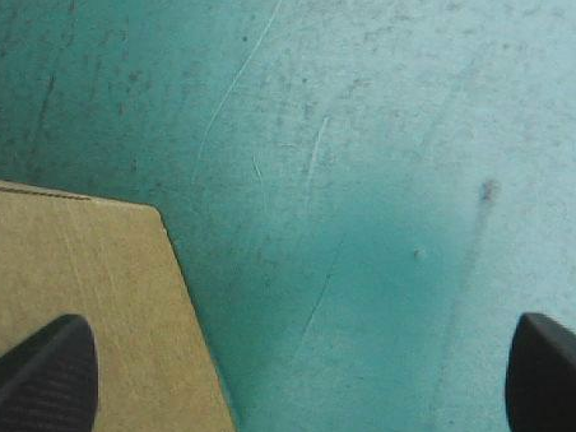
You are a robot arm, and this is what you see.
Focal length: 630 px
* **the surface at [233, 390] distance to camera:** 0.27 meters
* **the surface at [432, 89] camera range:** 0.26 meters
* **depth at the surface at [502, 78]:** 0.25 meters
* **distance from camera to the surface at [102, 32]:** 0.28 meters
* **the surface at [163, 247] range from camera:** 0.26 meters
